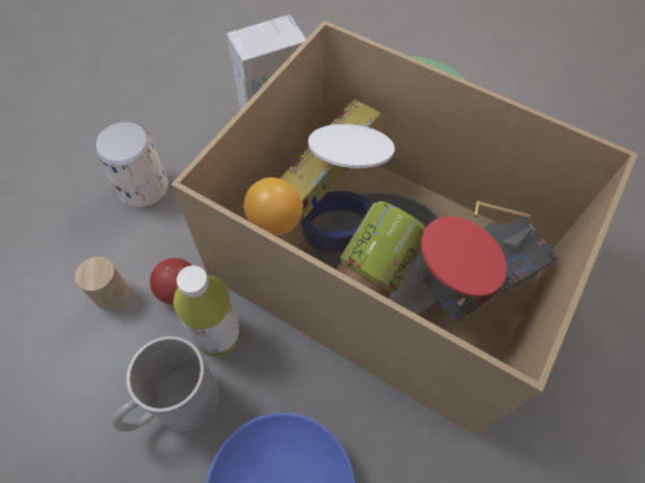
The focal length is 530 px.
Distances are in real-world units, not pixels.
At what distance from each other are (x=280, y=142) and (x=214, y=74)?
0.290 metres

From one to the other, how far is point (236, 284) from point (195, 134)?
30.1 centimetres

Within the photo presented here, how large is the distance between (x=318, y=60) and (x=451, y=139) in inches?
8.06

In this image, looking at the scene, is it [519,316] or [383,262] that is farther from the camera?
[519,316]

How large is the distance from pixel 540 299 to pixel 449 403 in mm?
173

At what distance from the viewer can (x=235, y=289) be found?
2.333 feet

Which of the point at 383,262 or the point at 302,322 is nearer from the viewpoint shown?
the point at 383,262

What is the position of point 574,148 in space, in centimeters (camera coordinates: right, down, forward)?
(28.9, -10.7, 60.4)

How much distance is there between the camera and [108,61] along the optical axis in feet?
3.070

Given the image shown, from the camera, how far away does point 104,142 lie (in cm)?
70.8

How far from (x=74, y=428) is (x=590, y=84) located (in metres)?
0.962

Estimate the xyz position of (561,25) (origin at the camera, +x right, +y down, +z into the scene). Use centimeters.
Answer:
(45.5, -41.2, 100.2)

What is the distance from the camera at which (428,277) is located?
24.75 inches

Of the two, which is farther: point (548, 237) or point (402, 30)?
point (402, 30)

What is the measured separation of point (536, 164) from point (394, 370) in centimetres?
30.8

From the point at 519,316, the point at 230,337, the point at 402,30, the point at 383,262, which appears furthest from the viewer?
the point at 402,30

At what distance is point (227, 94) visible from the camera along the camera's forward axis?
903 mm

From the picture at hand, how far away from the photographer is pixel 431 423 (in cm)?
64.4

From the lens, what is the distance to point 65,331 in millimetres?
694

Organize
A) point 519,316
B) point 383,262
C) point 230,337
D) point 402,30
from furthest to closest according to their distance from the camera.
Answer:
1. point 402,30
2. point 519,316
3. point 230,337
4. point 383,262

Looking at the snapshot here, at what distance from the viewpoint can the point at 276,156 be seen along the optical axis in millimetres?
730

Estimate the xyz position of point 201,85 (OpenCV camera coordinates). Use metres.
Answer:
(-0.209, -0.268, 0.911)

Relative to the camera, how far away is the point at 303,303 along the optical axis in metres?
0.604
